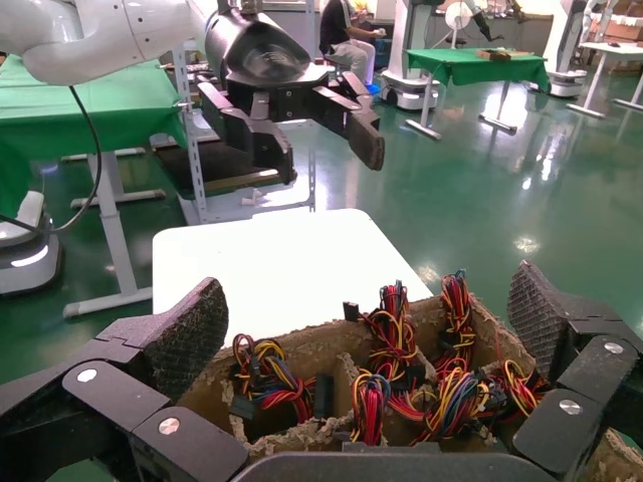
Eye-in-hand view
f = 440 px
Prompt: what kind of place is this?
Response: robotics lab or workshop

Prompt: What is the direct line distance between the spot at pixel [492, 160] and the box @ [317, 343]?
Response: It's about 2.9 m.

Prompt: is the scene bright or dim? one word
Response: Bright

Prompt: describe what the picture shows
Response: A wrist camera view of black gripper jaws around a divided brown box of colourful wire bundles, with another robot arm, a white table and green-covered tables behind.

